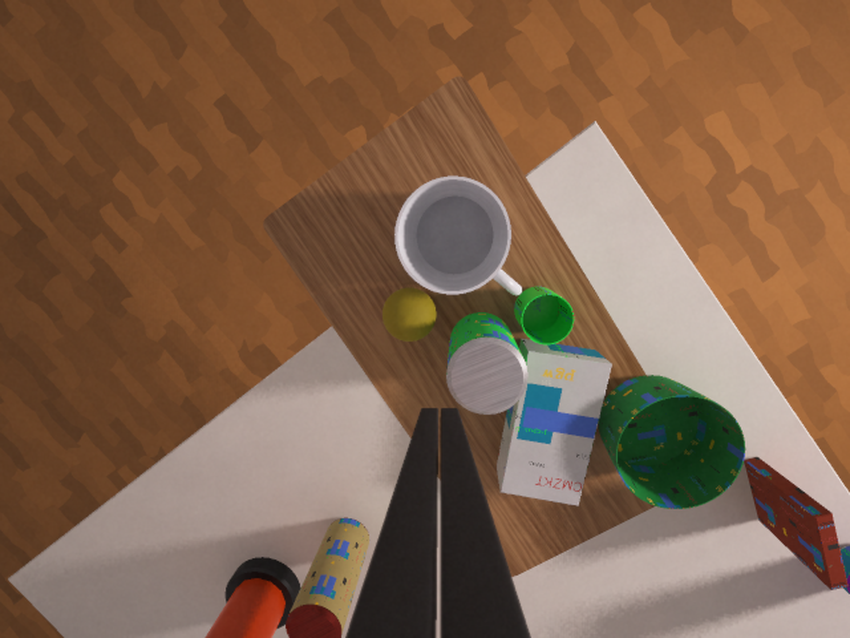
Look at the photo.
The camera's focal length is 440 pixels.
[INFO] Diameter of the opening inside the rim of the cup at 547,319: 0.046 m
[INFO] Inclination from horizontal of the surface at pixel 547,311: 0°
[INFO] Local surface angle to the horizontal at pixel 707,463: 86°
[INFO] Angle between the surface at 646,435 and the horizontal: 0°
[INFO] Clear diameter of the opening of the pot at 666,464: 0.112 m
